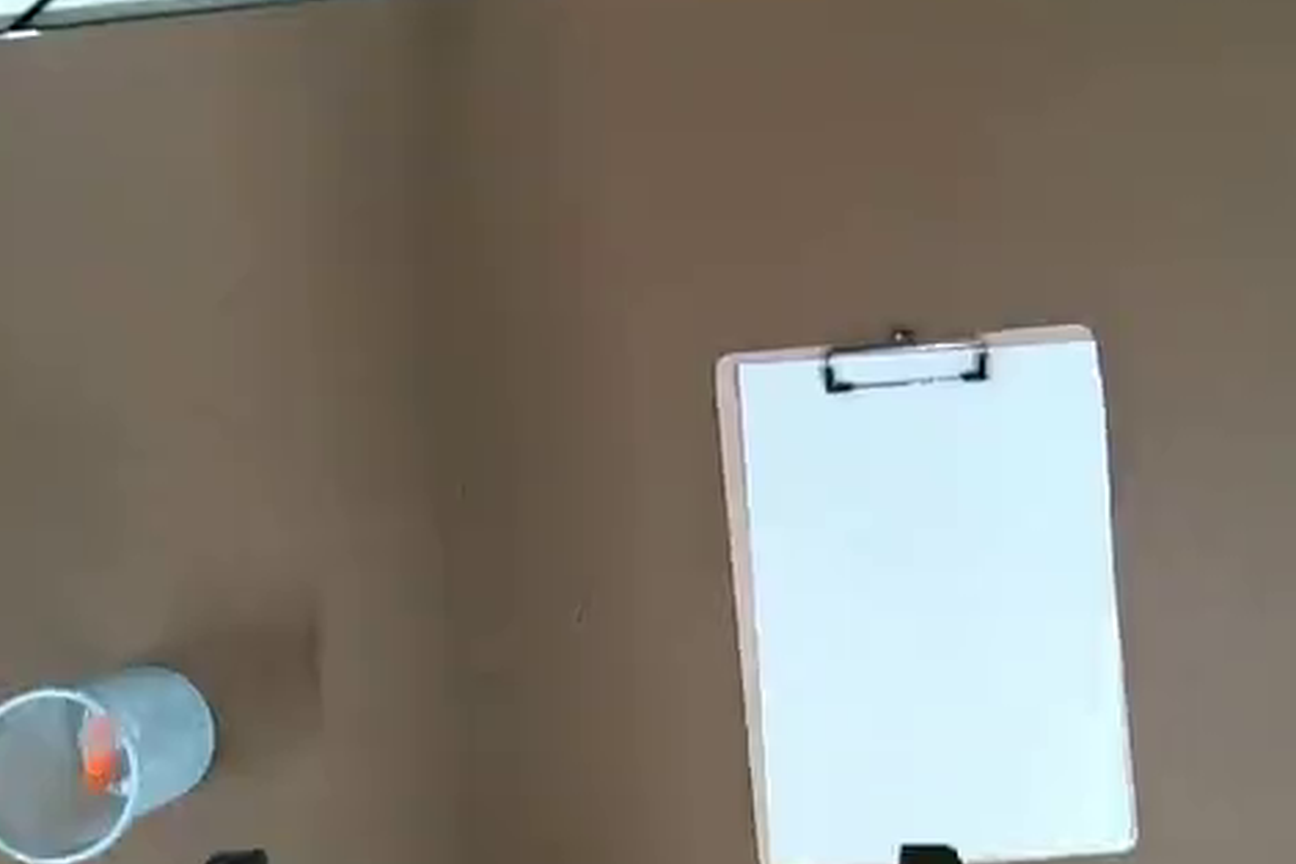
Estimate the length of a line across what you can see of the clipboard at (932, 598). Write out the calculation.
Physical span ≈ 22.3 cm
Opposite edges: (738, 614), (1116, 583)
Span in pixels = √((1116 − 738)² + (614 − 583)²) = 379 px
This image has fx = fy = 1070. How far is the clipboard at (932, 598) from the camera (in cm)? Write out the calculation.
Depth = focal length × physical span ÷ span in pixels = 1070 × 22.3 ÷ 379 = 63.0 cm
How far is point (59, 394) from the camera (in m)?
0.636
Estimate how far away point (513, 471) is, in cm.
63.1
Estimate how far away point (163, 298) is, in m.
0.636
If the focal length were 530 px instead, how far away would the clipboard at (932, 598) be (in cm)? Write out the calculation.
Depth = focal length × physical span ÷ span in pixels = 530 × 22.3 ÷ 379 = 31.2 cm
